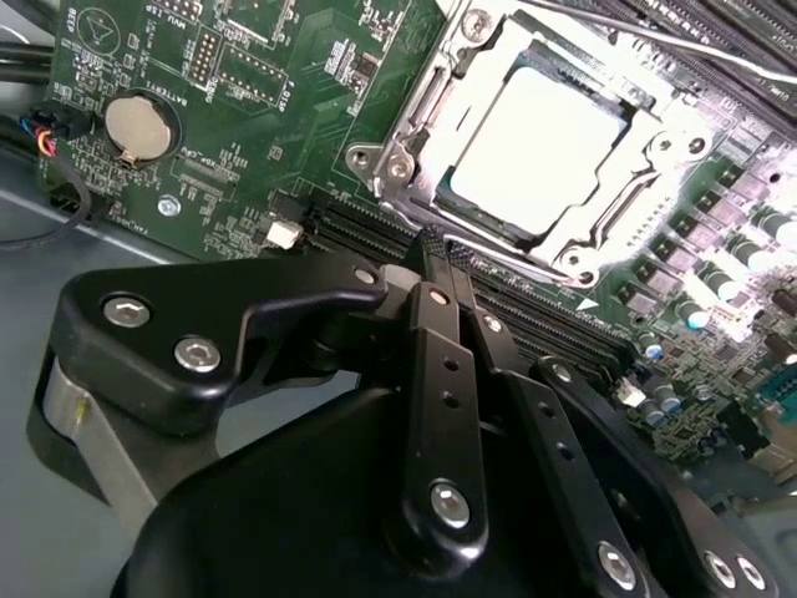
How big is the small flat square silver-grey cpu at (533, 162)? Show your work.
Real size ≈ 4.4 cm
Edges: (499, 218), (577, 92)
Size in the image = √((577 − 499)² + (218 − 92)²) = 148 px
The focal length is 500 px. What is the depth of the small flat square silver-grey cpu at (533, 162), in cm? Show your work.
Distance from the camera = focal length × real size ÷ size in the image = 500 × 4.4 ÷ 148 = 14.9 cm
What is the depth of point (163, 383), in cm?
6.6
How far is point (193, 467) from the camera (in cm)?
6.8
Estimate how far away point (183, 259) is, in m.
0.182
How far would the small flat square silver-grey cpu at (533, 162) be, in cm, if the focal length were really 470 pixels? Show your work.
Distance from the camera = focal length × real size ÷ size in the image = 470 × 4.4 ÷ 148 = 14.0 cm
